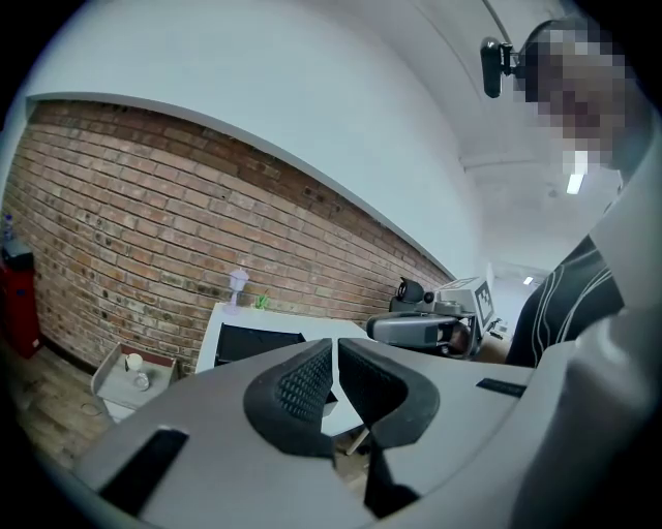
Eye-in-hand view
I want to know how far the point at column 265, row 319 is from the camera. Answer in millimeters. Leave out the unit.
628
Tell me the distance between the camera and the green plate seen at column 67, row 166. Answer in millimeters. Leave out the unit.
Green plate not found.
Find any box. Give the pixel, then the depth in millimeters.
column 257, row 342, 355 mm
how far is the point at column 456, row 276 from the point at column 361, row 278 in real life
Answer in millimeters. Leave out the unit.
1586
